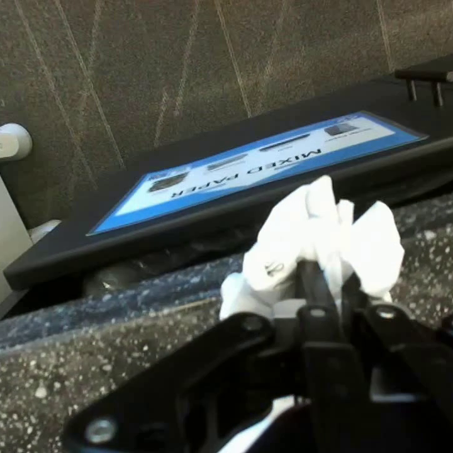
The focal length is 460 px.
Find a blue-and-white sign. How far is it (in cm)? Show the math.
Position in the image: (347, 137)
Endpoints: (117, 205), (391, 124)
Span in the image = sqrt((391 - 117)^2 + (205 - 124)^2) = 286 px
Real span: about 28.2 cm
Distance = focal length * real span / span in the image = 460 * 28.2 / 286 = 45.4 cm
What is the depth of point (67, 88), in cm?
98.9
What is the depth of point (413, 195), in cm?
37.2
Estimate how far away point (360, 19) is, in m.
0.930
